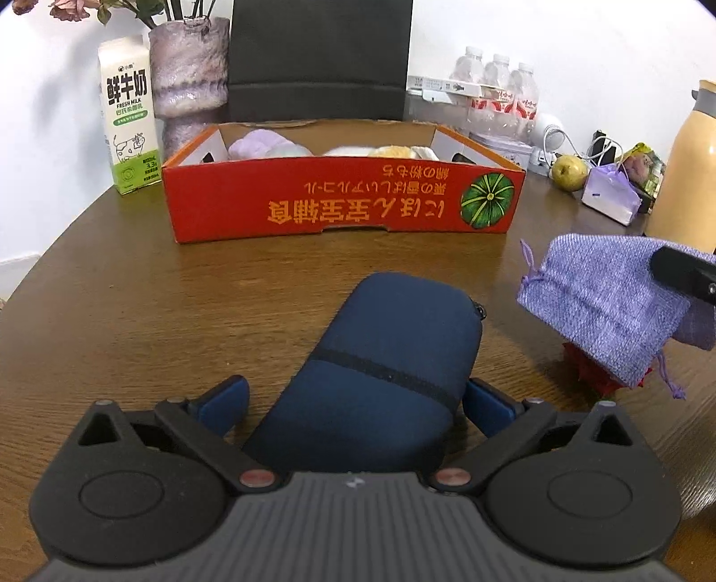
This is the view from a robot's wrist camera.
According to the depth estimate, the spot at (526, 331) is 205 mm from the camera.
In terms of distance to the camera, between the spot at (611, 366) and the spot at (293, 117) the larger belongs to the spot at (293, 117).
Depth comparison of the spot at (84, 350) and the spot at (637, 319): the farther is the spot at (84, 350).
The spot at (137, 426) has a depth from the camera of 78 mm.
